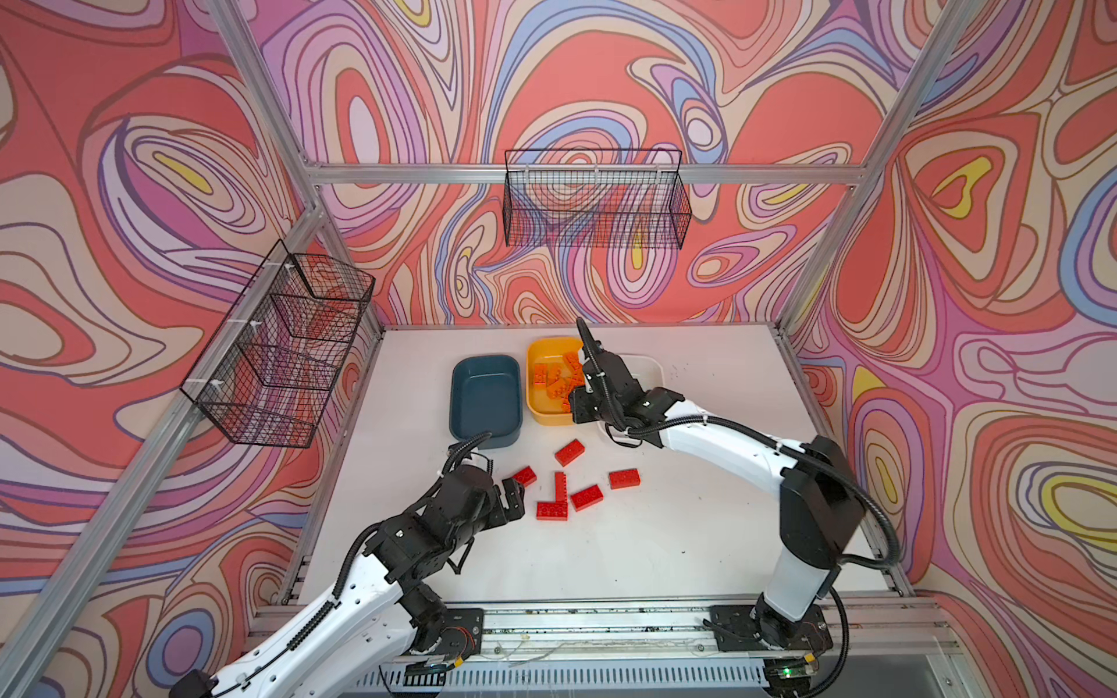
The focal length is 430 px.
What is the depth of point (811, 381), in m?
1.171
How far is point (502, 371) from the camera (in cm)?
109.5
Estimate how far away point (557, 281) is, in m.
1.180
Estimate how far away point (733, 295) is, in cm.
122.8
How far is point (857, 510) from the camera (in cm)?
49.3
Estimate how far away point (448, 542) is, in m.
0.568
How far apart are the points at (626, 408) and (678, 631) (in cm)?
43.0
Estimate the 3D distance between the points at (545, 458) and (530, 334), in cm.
43.1
